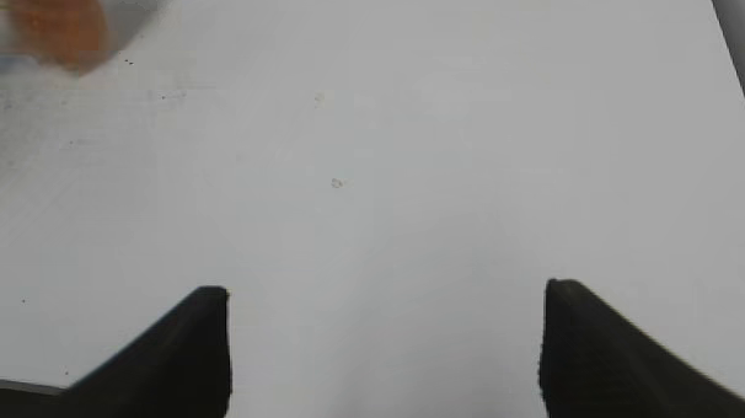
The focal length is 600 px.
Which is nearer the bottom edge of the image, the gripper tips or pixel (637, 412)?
Pixel (637, 412)
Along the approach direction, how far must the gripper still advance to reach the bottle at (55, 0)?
Approximately 13.9 inches
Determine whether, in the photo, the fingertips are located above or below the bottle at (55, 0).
Below
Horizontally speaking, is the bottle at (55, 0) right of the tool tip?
No
